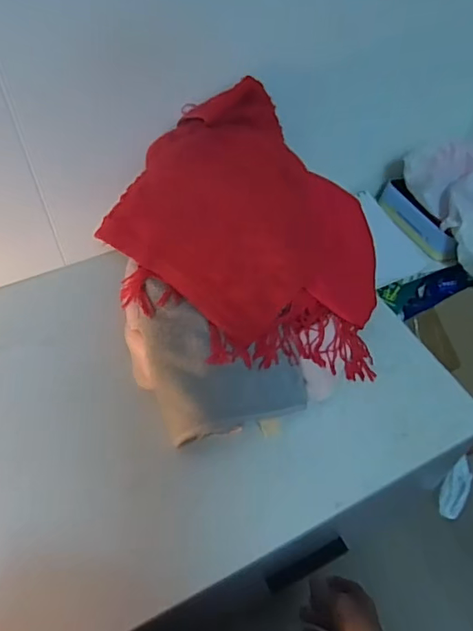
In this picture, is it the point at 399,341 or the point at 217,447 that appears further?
the point at 399,341

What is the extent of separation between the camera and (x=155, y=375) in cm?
60.8

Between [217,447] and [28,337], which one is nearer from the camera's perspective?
[217,447]

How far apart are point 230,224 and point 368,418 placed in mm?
293

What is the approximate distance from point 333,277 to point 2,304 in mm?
455

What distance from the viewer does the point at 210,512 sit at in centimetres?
55.2

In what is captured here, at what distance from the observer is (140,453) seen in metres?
0.597

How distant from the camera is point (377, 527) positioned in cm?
86.7

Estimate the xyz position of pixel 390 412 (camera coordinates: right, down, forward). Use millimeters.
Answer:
(192, 121, 623)

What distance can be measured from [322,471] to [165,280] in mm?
293

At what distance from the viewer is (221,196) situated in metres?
0.600

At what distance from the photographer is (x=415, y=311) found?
2.776ft

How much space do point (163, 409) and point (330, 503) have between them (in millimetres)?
218

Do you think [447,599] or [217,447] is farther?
[447,599]

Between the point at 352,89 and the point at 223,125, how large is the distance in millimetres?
434

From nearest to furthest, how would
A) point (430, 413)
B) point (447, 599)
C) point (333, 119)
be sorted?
point (430, 413) → point (447, 599) → point (333, 119)

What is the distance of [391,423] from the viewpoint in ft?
2.013

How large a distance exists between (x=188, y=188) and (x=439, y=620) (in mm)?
778

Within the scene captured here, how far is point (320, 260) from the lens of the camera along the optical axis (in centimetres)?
62.6

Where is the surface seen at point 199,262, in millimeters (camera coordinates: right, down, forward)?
(-44, -64, 597)

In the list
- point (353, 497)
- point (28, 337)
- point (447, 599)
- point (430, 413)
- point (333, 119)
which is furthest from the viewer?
point (333, 119)

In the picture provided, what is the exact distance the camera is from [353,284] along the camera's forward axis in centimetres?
65.8

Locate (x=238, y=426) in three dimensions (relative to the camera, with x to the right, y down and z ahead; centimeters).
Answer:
(0.3, 13.2, 59.0)
